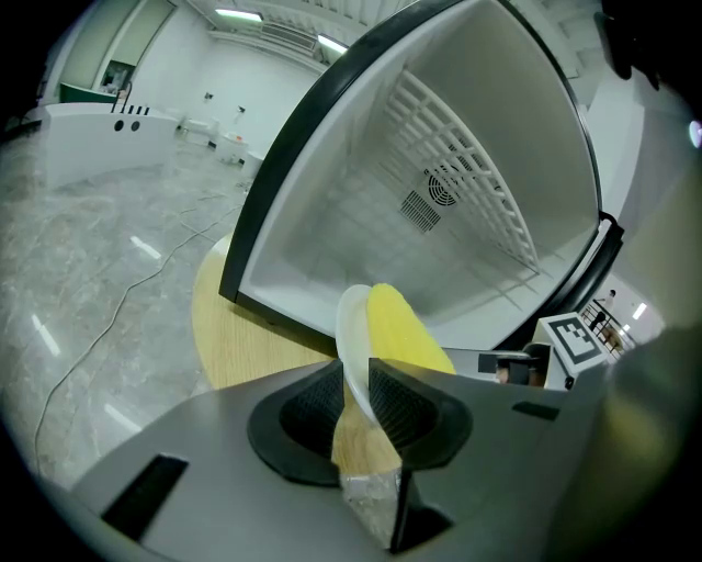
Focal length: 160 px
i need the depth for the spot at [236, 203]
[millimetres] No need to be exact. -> 1663 mm
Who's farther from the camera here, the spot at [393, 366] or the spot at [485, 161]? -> the spot at [485, 161]
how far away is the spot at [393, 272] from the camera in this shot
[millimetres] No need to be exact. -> 388 mm
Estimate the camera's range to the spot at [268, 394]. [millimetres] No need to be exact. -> 55 mm
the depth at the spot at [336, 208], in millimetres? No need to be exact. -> 307 mm
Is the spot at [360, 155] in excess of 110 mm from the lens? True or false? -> true
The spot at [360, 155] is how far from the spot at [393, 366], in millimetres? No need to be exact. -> 322 mm
